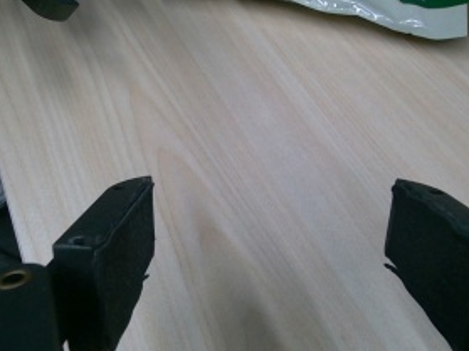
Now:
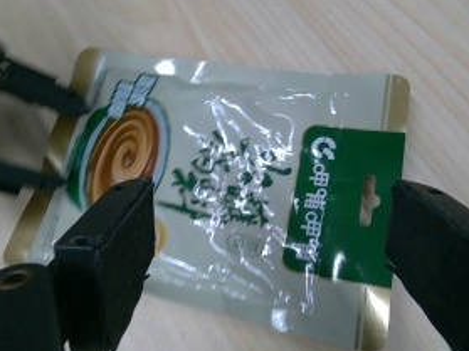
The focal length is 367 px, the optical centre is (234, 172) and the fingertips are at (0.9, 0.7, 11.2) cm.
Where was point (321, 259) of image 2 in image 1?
[428, 0]
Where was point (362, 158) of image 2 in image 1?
out of view
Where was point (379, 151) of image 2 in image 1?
out of view
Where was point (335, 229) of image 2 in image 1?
out of view
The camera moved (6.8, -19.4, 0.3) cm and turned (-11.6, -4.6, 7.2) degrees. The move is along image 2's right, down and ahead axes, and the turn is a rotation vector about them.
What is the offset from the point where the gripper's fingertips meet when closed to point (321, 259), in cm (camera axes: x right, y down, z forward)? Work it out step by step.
Same point in image 1: (428, 0)
Lens distortion: small
Without the rotation = (428, 0) rotated by (11.6, 4.6, -7.2) degrees = (466, -145)
Disparity in y = -145 - 259 = -404 px
Pixels from centre = -145 - 172 = -317 px
Depth = (focal length * move down - pixels from centre * move ahead) / disparity = (367 * (-19.4) - (-317) * 0.3) / (-404) = (-7119.8 - (-95.1)) / (-404) = -7024.7 / (-404) = 17.4 cm
Right of the camera = (x - centre x) * depth / focal length = (321 - 234) * 17.4 / 367 = 4.1 cm
Down from the camera = (y - centre y) * depth / focal length = (259 - 172) * 17.4 / 367 = 4.1 cm
From the fingertips = (right, down, depth) - fingertips = (4.1, 4.1, 17.4) - (0.9, 0.7, 11.2) = (3.2, 3.4, 6.2) cm
Would the fingertips close on that exact spot? no
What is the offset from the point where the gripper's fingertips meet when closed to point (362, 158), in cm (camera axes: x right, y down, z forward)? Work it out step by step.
Same point in image 1: out of view, so can't triangulate
Depth by eye ≈ 17.6 cm
Right of the camera = (x - centre x) * depth / focal length = (362 - 234) * 17.6 / 367 = 6.1 cm
Down from the camera = (y - centre y) * depth / focal length = (158 - 172) * 17.6 / 367 = -0.7 cm
From the fingertips = (right, down, depth) - fingertips = (6.1, -0.7, 17.6) - (0.9, 0.7, 11.2) = (5.2, -1.4, 6.4) cm
Would the fingertips close on that exact spot? no
